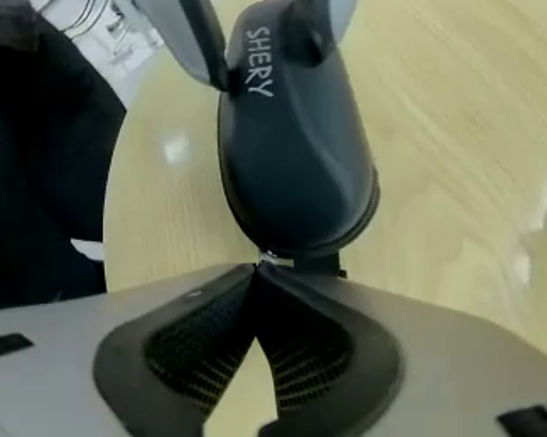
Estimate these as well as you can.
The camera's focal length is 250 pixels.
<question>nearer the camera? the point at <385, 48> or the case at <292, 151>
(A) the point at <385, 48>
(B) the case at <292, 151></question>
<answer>(B)</answer>
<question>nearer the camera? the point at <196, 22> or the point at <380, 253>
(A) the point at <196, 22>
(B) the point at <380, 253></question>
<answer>(A)</answer>
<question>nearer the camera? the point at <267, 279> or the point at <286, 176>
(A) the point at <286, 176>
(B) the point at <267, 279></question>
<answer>(A)</answer>
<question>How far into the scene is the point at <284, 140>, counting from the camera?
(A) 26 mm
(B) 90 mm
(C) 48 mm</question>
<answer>(B)</answer>
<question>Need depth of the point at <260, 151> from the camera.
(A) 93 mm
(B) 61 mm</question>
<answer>(A)</answer>
